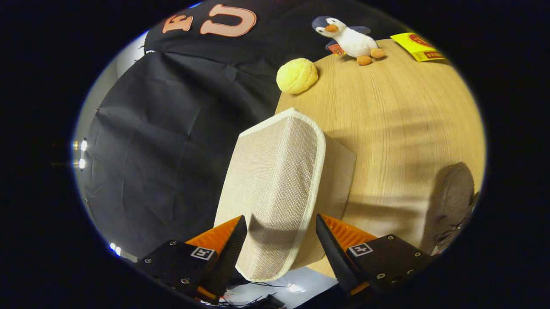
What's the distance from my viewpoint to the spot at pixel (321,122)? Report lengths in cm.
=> ~34.9 cm
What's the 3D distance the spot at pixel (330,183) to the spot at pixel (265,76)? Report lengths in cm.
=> ~92.8 cm
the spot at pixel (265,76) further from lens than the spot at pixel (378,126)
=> Yes
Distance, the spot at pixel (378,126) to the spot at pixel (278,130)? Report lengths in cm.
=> ~20.4 cm
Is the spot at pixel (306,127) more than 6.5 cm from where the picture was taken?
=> Yes
